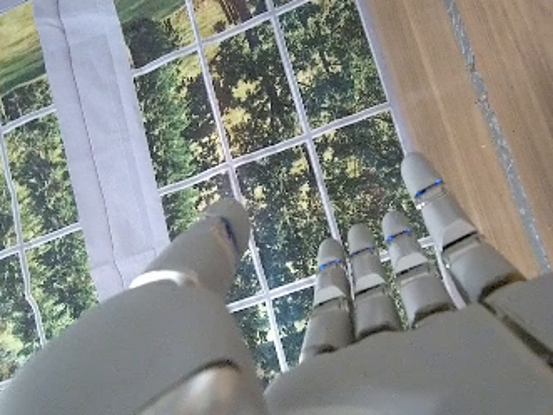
The direct distance between the surface at (336, 169) and the surface at (405, 44) works out to 19.0cm.
The camera is separated from the surface at (263, 198) by 59.6cm.
Of the surface at (35, 332) and the surface at (527, 61), the one with the larger depth is the surface at (35, 332).
A straight line from the surface at (263, 198) to the surface at (35, 332) would be 44.0cm long.
From the surface at (527, 61) to the surface at (306, 270) it is 40.5cm.
